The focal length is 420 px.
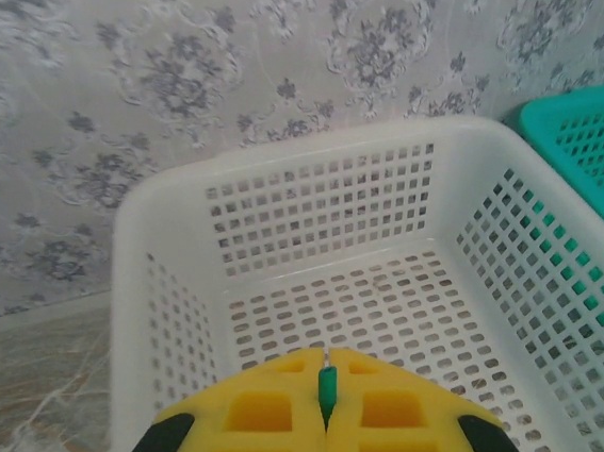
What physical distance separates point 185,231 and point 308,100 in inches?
4.46

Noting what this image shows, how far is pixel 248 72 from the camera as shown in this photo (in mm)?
234

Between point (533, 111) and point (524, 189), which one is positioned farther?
point (533, 111)

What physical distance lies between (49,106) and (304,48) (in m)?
0.138

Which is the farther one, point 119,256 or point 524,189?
point 524,189

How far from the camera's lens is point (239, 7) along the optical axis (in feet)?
0.675

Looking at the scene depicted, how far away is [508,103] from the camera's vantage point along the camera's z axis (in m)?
0.307

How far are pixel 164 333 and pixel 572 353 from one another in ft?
0.766

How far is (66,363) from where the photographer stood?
29.6cm

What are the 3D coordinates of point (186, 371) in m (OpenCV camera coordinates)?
(-0.062, 0.079, 0.231)

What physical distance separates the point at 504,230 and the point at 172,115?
22.9 cm

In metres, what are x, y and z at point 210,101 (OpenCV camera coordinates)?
(-0.053, -0.072, 0.241)

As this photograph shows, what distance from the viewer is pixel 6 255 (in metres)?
0.289

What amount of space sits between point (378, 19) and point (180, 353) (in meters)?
0.215

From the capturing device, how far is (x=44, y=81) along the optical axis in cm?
20.9

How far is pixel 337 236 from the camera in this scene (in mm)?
321

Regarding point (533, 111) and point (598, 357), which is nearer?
point (598, 357)

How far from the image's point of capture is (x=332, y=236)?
0.319m

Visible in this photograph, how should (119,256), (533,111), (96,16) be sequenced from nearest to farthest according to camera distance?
(96,16) < (119,256) < (533,111)

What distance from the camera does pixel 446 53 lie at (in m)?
0.258

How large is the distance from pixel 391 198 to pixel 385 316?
0.087m

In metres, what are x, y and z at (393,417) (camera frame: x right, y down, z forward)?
(0.016, 0.033, 0.072)

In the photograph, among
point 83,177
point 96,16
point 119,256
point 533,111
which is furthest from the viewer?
point 533,111
